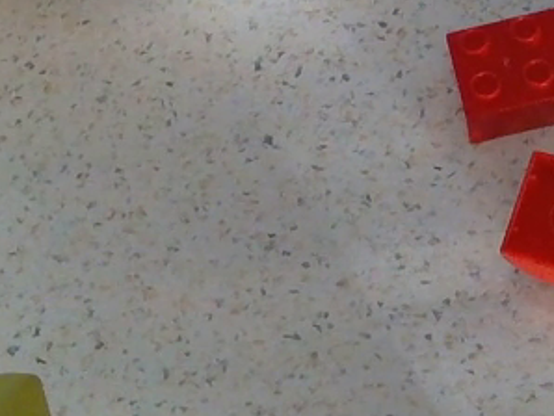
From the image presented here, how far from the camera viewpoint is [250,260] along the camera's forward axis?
0.792ft

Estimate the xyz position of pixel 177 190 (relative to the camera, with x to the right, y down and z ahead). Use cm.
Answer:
(-3.4, -0.7, 25.9)

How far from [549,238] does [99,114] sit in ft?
0.561

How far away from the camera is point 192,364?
235mm

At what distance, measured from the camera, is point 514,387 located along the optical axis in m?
0.204

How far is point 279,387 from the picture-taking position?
8.85 inches

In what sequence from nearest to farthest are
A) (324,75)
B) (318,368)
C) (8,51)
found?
(318,368) < (324,75) < (8,51)

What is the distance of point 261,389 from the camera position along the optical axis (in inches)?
8.90

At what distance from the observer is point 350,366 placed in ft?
0.723

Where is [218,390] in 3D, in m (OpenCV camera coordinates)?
(-0.017, 0.055, 0.230)

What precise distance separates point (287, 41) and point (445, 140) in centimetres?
7.2

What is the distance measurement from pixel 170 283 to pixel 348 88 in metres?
0.090

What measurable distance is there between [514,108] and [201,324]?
0.118 metres

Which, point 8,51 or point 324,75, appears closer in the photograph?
point 324,75

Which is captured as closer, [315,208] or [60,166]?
[315,208]

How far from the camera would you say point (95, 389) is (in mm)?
243

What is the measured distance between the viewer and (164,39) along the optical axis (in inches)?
11.16
